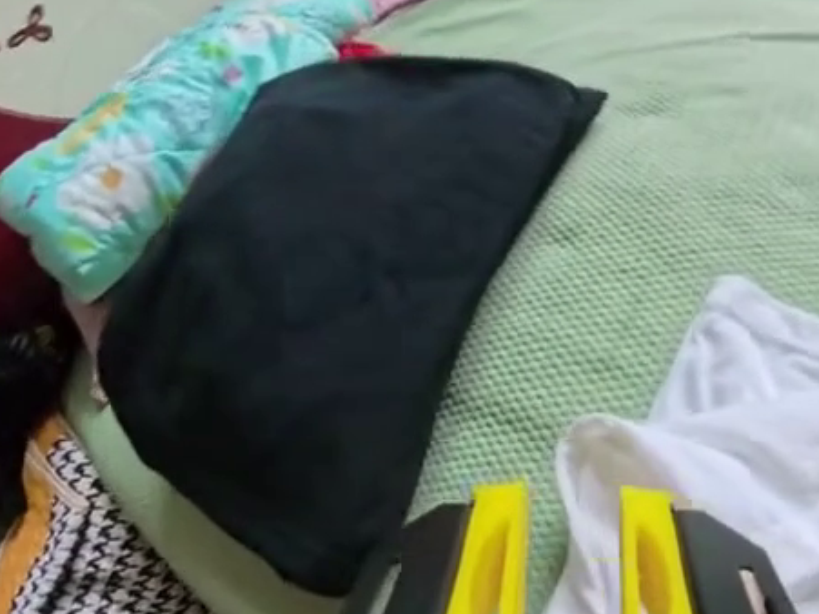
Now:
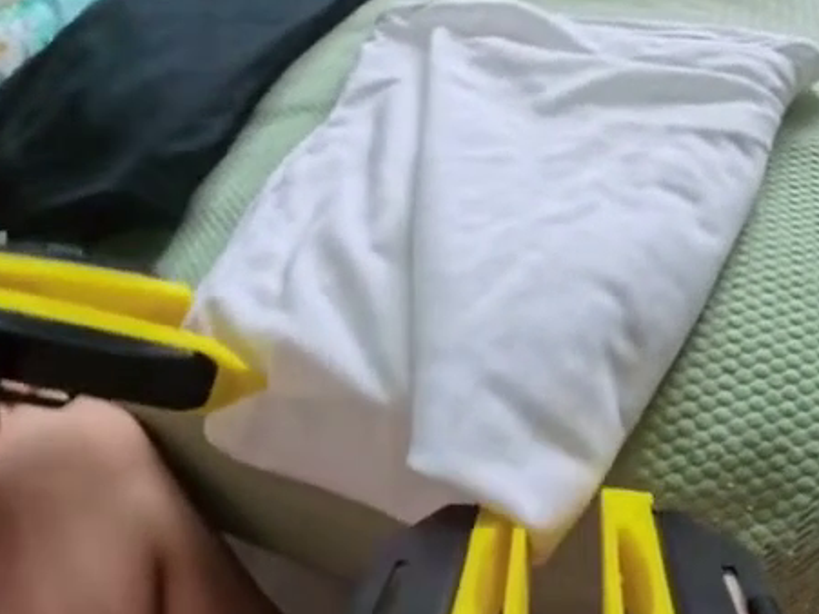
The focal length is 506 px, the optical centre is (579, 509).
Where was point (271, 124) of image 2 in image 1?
[461, 426]
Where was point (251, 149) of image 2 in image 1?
[443, 470]
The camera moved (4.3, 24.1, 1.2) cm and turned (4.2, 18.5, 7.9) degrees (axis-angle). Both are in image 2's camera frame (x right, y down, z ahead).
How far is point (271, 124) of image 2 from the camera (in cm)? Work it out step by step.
In image 1: (461, 426)
Lens distortion: too large to triangulate
Estimated depth ≈ 24.0 cm
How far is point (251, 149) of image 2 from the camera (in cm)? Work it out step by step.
In image 1: (443, 470)
Lens distortion: too large to triangulate
Estimated depth ≈ 23.2 cm
